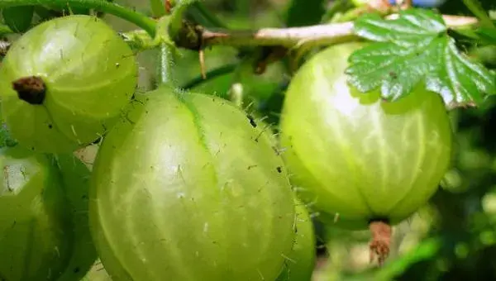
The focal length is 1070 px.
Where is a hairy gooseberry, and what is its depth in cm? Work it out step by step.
Pixel: (361, 145)
Edges: (292, 81), (424, 203)
Span in the image = √((424 - 292)² + (203 - 81)²) = 180 px
True span ≈ 2.0 cm
Depth = focal length · true span / span in the image = 1070 · 2.0 / 180 = 11.9 cm
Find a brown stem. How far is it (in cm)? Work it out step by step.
Pixel: (290, 34)
Edges: (178, 41), (476, 21)
Span in the image = √((476 - 178)² + (41 - 21)²) = 299 px
True span ≈ 3.7 cm
Depth = focal length · true span / span in the image = 1070 · 3.7 / 299 = 13.2 cm
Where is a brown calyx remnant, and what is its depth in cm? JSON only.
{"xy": [379, 240], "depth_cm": 11.5}
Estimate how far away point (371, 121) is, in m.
0.115
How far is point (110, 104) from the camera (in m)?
0.100
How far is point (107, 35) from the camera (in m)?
0.102
